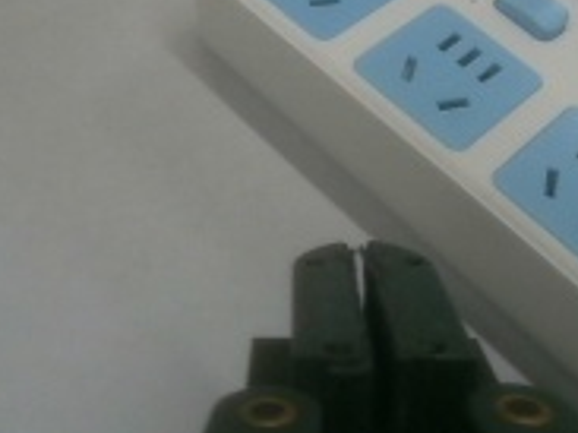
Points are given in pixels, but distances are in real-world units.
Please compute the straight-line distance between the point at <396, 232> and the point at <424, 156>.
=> approx. 1.2 inches
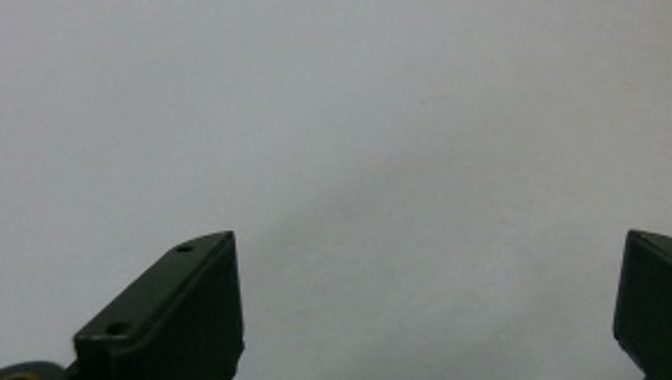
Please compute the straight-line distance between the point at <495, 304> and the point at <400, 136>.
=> approx. 2.7 inches
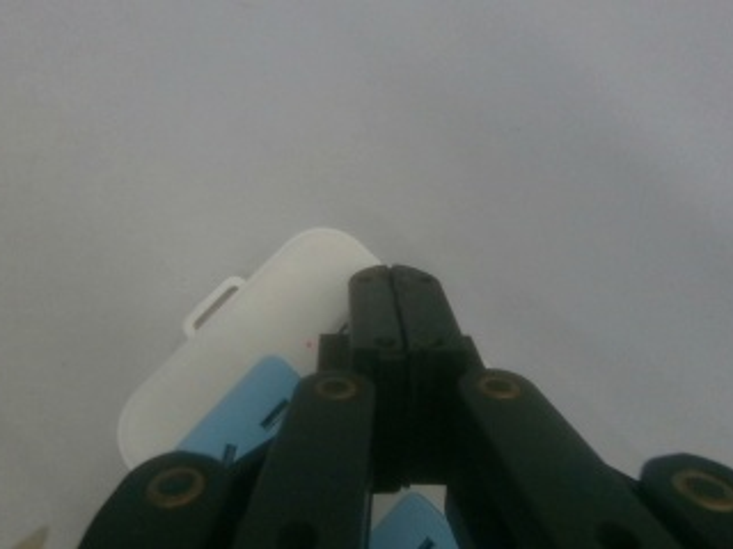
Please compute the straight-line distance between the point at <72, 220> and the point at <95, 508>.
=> approx. 3.1 inches
